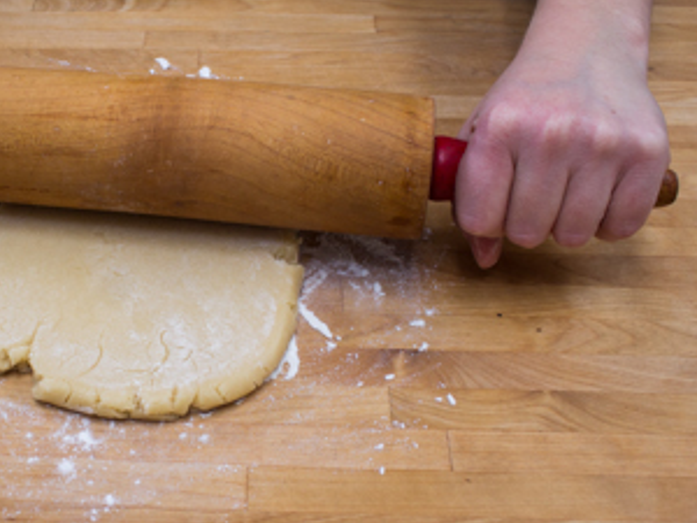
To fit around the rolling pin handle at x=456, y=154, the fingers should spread 2.5 centimetres.
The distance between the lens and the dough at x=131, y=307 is 49.6 centimetres.
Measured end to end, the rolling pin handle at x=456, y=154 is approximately 11.0 centimetres.
